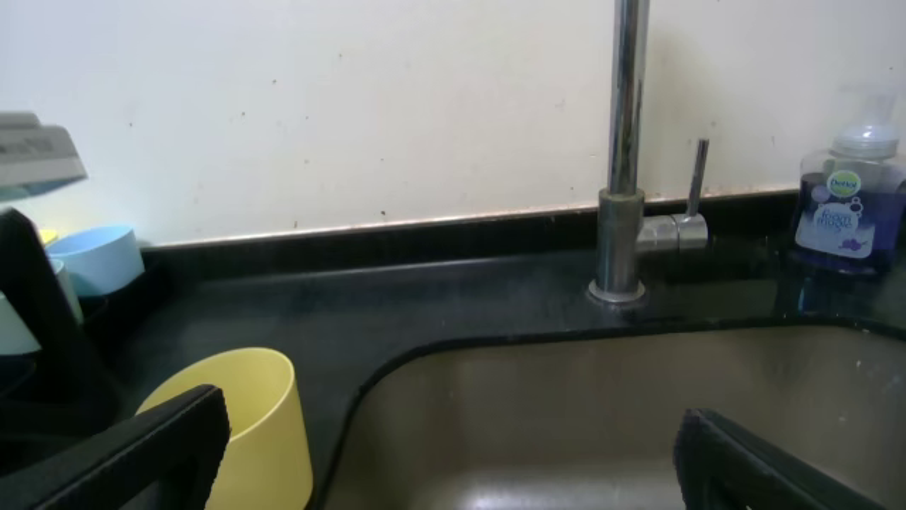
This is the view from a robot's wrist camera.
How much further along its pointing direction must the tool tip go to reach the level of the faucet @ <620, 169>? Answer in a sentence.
Along where the gripper points, the separation between its tips and the faucet @ <620, 169> is 11.5 inches.
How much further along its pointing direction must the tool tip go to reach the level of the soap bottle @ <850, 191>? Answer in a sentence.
Along where the gripper points, the separation between its tips and the soap bottle @ <850, 191> is 11.8 inches.
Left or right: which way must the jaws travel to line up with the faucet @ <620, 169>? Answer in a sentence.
Relative to my fingers, the faucet @ <620, 169> is on my right.
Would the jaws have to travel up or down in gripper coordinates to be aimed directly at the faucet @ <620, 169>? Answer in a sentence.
In the gripper's frame, the vertical direction toward the faucet @ <620, 169> is down.
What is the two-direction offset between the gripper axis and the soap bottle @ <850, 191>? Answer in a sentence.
The sideways and vertical offset from the gripper's axis to the soap bottle @ <850, 191> is 12.8 inches right and 2.2 inches down.
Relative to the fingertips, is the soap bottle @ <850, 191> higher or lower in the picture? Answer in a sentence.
In the picture, the soap bottle @ <850, 191> appears higher than the fingertips.
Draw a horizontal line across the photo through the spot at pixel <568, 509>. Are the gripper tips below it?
No.
